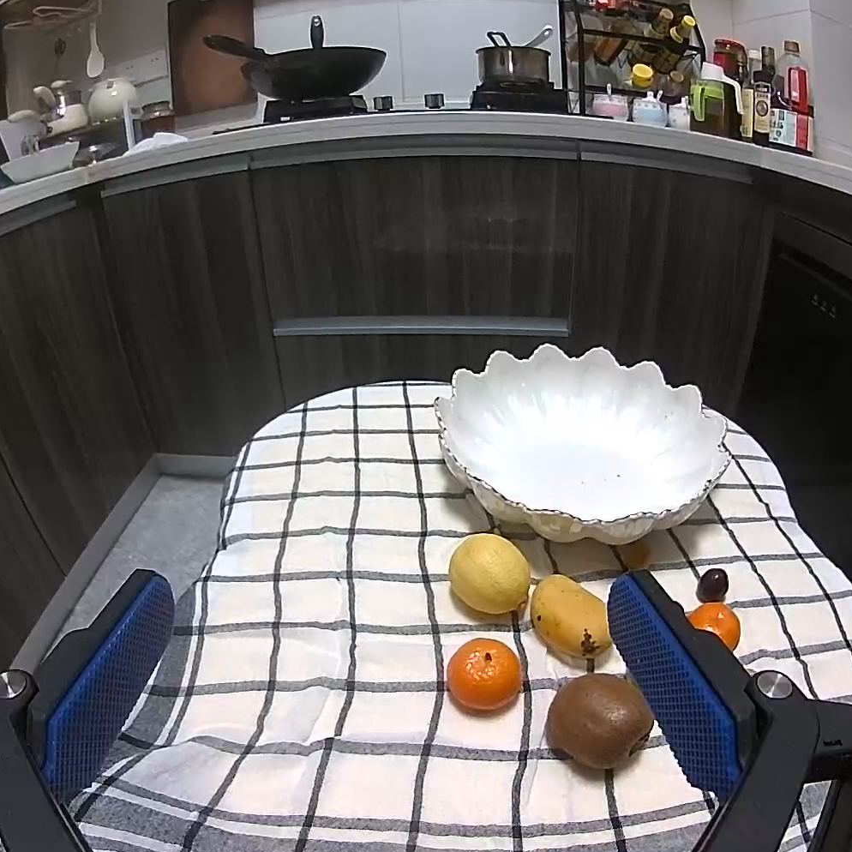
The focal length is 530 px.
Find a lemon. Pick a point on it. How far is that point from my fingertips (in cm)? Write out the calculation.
Where the fingertips would meet: pixel (390, 561), depth ≈ 13.1 cm
Lemon: pixel (489, 573), depth ≈ 35.2 cm
Ahead = object depth − fingertip depth = 35.2 − 13.1 = 22.1 cm
Right of the fingertips ≈ 6.9 cm
Down from the fingertips ≈ 6.9 cm
Total distance = √(ahead² + right² + down²) = √(22.1² + 6.9² + 6.9²) = 24.2 cm
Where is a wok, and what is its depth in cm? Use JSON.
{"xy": [312, 69], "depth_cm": 90.8}
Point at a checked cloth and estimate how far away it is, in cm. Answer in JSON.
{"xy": [329, 528], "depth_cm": 46.0}
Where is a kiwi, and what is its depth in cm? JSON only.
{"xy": [599, 721], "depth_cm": 24.4}
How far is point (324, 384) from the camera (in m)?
1.11
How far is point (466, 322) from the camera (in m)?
1.00
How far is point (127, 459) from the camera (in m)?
1.15
